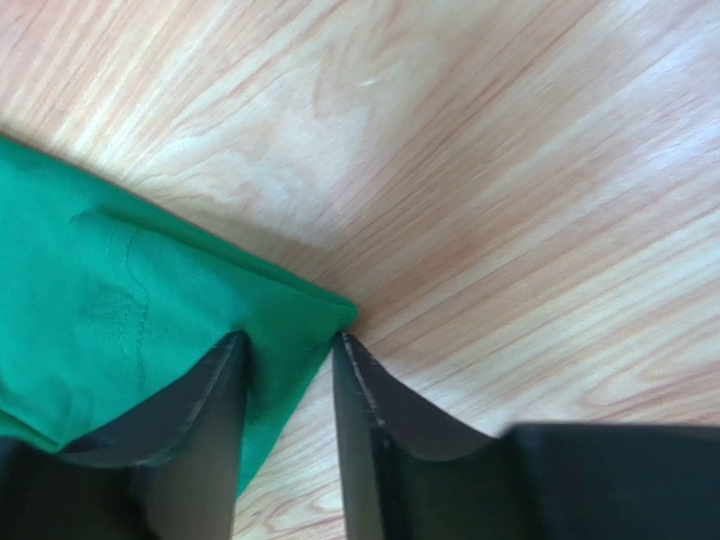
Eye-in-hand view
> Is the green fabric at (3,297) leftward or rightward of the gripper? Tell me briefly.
Left, I think.
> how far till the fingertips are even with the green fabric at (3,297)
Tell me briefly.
The green fabric at (3,297): 3.9 centimetres.
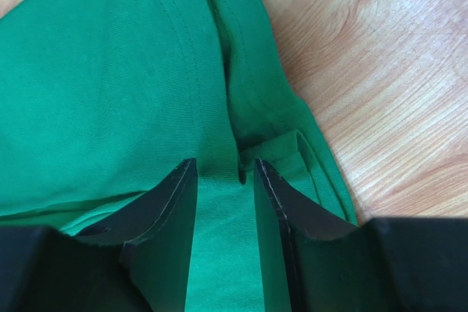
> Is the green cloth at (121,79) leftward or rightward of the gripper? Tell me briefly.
Left, I think.
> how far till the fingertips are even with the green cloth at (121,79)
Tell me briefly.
The green cloth at (121,79): 4.4 centimetres.
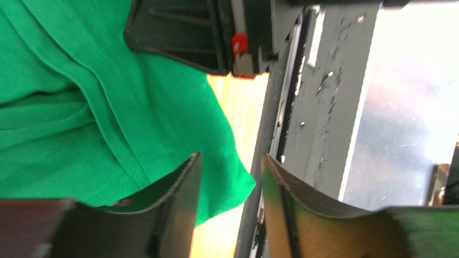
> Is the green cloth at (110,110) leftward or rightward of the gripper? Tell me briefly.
Left, I think.
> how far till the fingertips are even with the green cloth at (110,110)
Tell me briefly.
The green cloth at (110,110): 2.8 centimetres.
